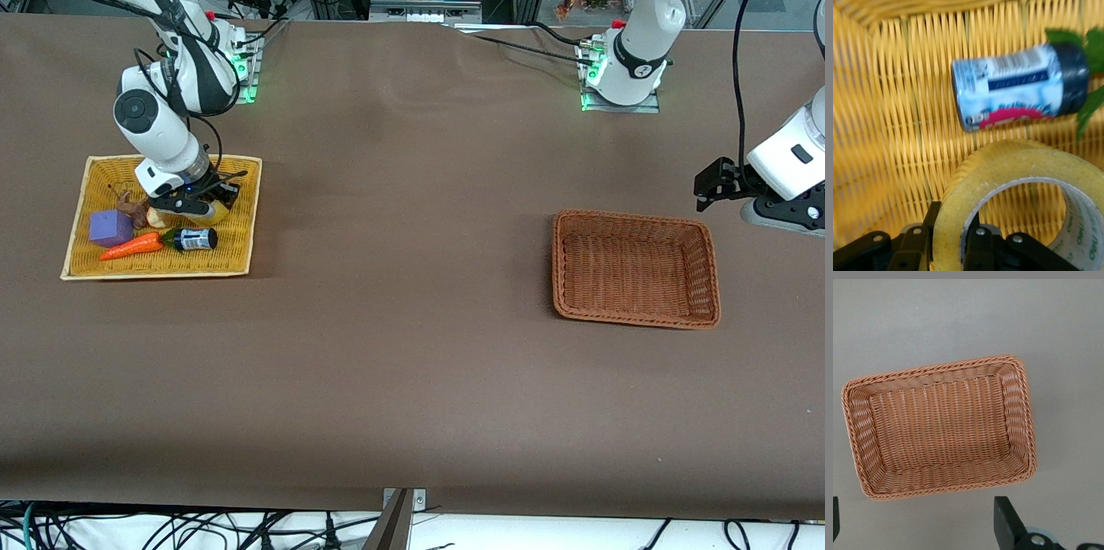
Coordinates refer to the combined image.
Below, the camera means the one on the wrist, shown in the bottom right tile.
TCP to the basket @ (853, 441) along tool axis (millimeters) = 334
